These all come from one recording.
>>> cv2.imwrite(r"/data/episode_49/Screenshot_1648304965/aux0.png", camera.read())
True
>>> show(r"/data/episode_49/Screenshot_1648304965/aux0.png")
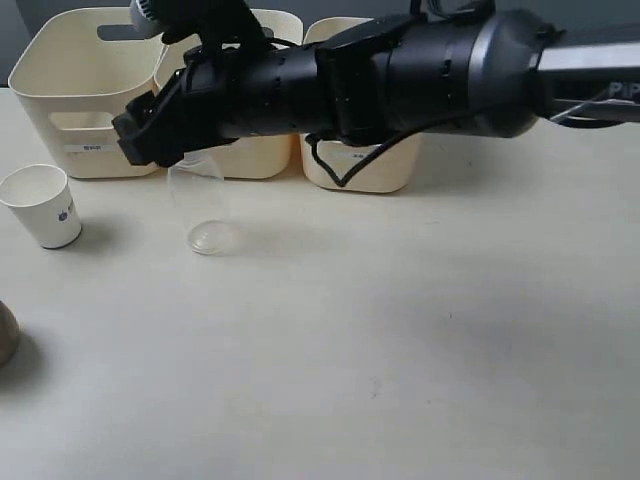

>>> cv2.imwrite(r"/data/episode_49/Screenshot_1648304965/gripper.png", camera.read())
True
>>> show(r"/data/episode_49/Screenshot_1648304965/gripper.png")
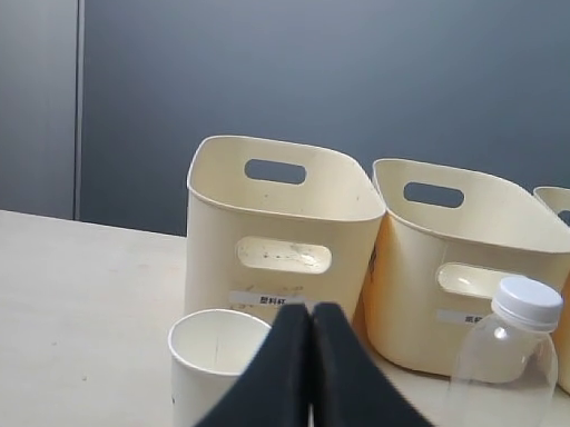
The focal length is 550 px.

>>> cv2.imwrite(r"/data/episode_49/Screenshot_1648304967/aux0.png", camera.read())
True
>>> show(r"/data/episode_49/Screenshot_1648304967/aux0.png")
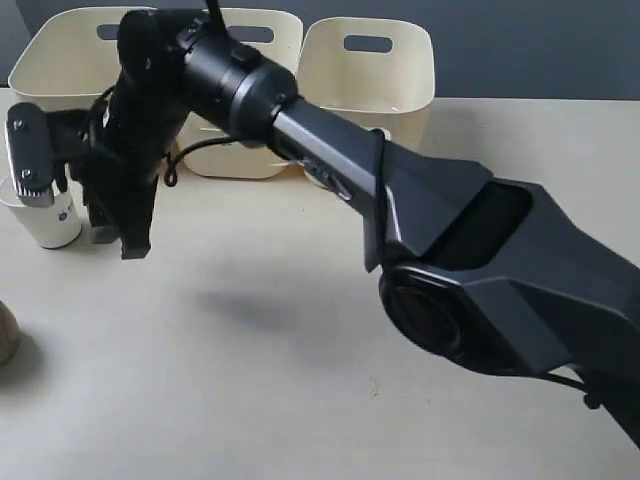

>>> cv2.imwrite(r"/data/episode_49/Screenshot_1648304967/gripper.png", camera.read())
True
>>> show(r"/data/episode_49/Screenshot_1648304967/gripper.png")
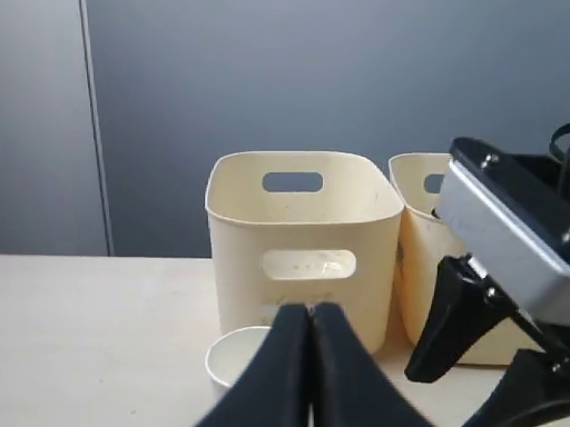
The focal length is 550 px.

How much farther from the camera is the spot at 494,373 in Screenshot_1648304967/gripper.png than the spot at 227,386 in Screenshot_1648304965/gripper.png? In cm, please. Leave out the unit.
13.9

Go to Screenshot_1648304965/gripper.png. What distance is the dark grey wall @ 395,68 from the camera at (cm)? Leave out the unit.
86.9

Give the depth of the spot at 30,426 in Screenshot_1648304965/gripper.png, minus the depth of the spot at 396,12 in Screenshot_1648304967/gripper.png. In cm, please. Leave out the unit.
-47.0

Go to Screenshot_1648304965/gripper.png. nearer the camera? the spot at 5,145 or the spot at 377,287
spot at 377,287

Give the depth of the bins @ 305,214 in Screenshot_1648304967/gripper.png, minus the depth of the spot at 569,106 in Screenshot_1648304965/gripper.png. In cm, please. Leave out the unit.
-22.0

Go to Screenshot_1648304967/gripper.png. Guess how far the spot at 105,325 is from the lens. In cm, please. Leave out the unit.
53.7

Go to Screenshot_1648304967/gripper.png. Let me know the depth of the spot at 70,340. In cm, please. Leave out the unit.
51.3

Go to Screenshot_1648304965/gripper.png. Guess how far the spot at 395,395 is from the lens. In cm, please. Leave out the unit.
8.0

